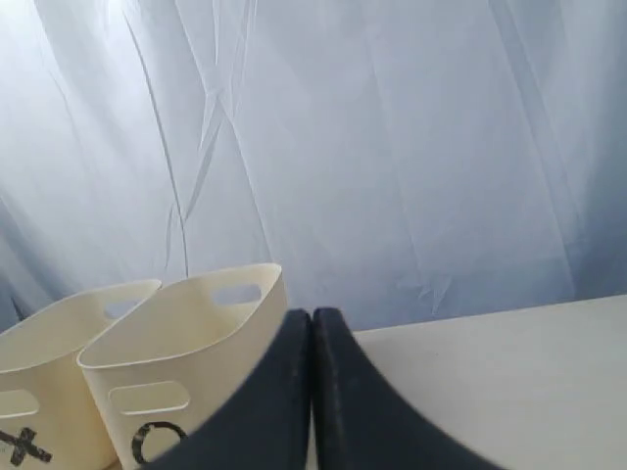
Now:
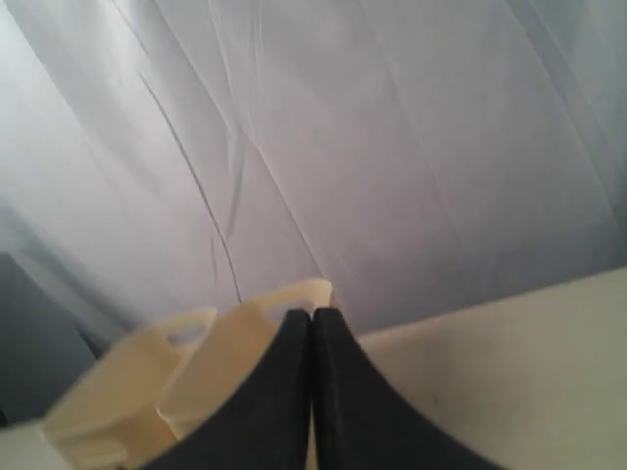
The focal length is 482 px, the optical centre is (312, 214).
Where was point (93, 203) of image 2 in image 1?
[54, 158]
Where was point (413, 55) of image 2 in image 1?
[399, 63]
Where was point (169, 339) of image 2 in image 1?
[104, 304]
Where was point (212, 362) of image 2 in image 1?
[142, 325]
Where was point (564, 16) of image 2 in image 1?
[544, 50]
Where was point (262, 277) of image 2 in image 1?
[213, 263]
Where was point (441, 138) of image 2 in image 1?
[413, 149]
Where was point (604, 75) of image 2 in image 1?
[573, 114]
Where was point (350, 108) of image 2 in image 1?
[330, 104]
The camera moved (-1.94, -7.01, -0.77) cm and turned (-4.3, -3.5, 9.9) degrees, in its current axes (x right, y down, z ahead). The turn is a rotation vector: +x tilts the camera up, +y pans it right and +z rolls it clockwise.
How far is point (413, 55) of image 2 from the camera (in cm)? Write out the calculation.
In image 1: (399, 63)
Lens distortion: small
Corrected for the turn = (399, 63) rotated by (4.3, 3.5, -9.9) degrees = (401, 4)
Parallax in y = 4 - 55 = -51 px
Pixels from centre = 4 - 214 = -210 px
Depth = (focal length * move down - pixels from centre * move ahead) / parallax = (482 * (-7.01) - (-210) * (-0.77)) / (-51) = (-3378.82 - 161.7) / (-51) = -3540.52 / (-51) = 69.4 cm
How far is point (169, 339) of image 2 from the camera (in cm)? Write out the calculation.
In image 1: (104, 304)
Lens distortion: small
Corrected for the turn = (104, 304) rotated by (4.3, 3.5, -9.9) degrees = (155, 296)
Parallax in y = 296 - 339 = -43 px
Pixels from centre = 296 - 214 = 82 px
Depth = (focal length * move down - pixels from centre * move ahead) / parallax = (482 * (-7.01) - 82 * (-0.77)) / (-43) = (-3378.82 - (-63.14)) / (-43) = -3315.68 / (-43) = 77.1 cm
